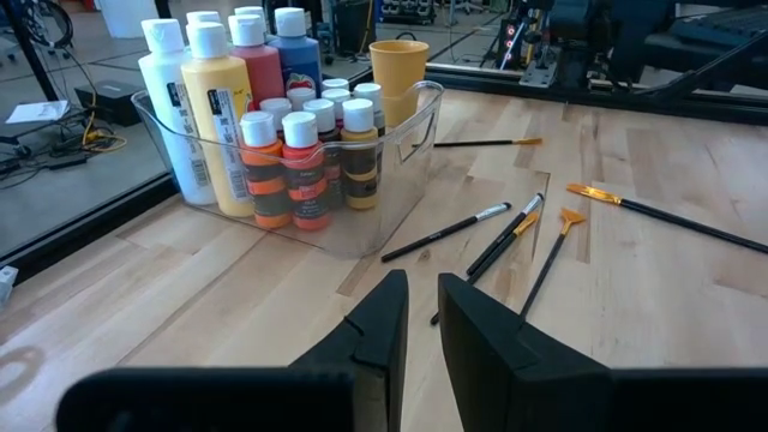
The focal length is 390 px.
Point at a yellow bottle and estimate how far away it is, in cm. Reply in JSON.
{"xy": [358, 157], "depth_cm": 31.1}
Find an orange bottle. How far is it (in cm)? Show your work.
Position in the image: (259, 151)
Opposite edges: (255, 112), (274, 228)
Span in the image = sqrt((274 - 255)**2 + (228 - 112)**2) = 118 px
Physical span ~ 10.2 cm
Depth = focal length * physical span / span in the image = 390 * 10.2 / 118 = 33.7 cm
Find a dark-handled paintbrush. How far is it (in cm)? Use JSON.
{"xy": [588, 191], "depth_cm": 41.6}
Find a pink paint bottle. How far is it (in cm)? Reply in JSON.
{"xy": [259, 55], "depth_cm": 33.7}
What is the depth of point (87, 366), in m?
0.24
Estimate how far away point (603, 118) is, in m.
0.59
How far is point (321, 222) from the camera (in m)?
0.35
